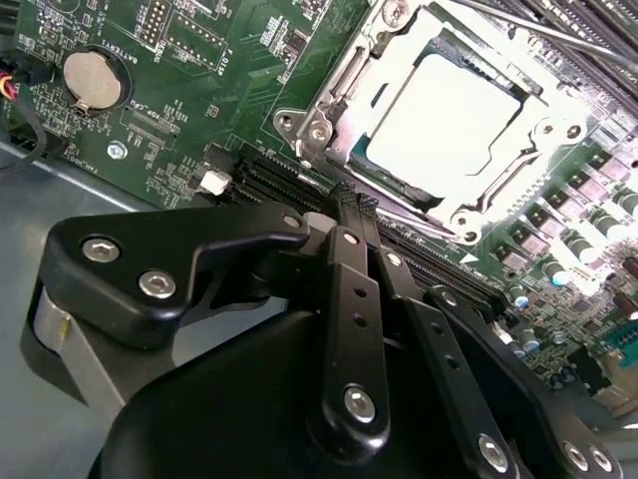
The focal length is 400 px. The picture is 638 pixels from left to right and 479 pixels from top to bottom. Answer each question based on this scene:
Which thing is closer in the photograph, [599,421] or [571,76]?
[571,76]

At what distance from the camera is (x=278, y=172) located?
158mm

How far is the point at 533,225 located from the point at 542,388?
3.64 inches

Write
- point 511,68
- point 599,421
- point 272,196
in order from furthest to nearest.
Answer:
point 599,421, point 272,196, point 511,68

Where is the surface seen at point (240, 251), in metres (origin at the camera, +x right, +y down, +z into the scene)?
(-0.019, 0.004, 0.097)

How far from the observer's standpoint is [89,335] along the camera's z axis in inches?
2.68

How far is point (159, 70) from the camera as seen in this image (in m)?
0.142

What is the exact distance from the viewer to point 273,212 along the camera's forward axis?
0.112 metres

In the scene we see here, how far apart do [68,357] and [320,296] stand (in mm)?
53

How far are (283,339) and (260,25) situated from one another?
10.8cm

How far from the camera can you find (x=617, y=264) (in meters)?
0.180

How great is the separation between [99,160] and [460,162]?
0.144 meters

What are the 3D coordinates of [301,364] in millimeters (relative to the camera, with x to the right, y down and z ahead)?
(-3, 24, 75)

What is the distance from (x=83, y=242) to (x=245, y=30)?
0.097 metres

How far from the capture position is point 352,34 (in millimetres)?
133

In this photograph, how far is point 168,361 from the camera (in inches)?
2.79

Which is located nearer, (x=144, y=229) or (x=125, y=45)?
(x=144, y=229)

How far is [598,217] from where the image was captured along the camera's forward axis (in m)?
0.167

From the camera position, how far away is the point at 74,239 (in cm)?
7.1

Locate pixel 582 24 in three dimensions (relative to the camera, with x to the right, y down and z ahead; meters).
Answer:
(0.087, -0.070, 0.128)

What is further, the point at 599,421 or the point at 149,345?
the point at 599,421

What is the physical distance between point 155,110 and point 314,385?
0.127m

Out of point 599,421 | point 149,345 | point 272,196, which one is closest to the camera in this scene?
point 149,345
